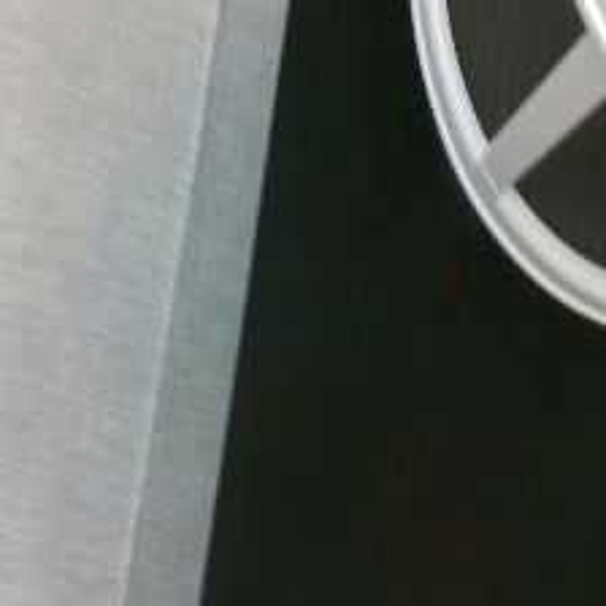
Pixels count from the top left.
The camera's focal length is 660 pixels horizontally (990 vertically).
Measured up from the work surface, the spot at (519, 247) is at 1.8 cm.
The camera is 39.9 cm above the work surface.
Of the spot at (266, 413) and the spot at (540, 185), the spot at (540, 185) is higher.
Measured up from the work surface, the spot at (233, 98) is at 0.0 cm.
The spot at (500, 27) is 1.9 cm above the work surface.
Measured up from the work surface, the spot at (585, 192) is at 2.5 cm.
